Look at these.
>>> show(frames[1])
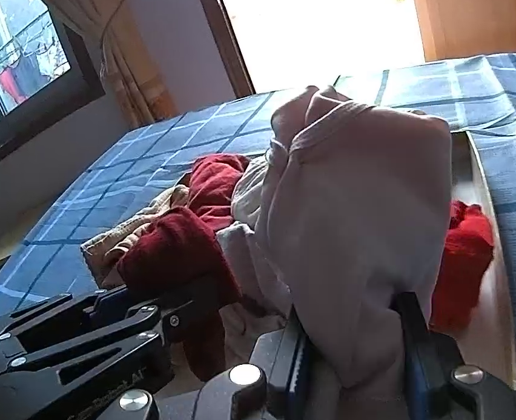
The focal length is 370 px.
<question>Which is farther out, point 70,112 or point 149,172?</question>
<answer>point 70,112</answer>
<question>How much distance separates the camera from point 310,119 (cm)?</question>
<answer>10.7cm</answer>
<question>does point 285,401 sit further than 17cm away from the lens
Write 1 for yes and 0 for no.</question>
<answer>0</answer>
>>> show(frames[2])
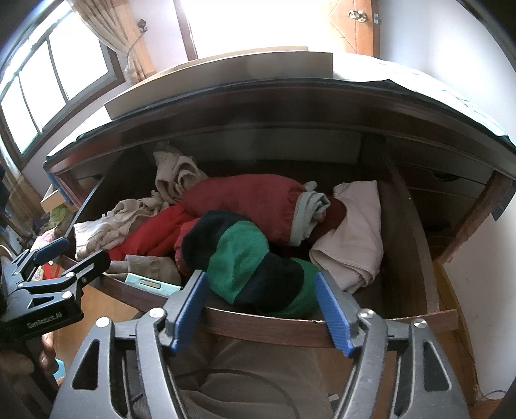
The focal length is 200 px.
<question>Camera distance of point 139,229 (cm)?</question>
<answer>20.8cm</answer>
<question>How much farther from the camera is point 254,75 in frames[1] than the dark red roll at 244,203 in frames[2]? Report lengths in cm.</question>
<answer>116.9cm</answer>
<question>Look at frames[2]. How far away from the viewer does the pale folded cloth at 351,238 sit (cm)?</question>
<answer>18.2cm</answer>
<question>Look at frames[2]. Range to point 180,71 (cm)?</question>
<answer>15.7cm</answer>
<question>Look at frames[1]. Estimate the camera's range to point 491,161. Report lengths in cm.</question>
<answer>27.7cm</answer>
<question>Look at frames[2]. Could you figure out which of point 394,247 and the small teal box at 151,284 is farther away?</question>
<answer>point 394,247</answer>
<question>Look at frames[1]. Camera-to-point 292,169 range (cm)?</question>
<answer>10.3cm</answer>
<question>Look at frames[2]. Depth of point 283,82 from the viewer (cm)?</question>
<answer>15.1cm</answer>
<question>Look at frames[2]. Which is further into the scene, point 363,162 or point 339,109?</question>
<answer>point 363,162</answer>
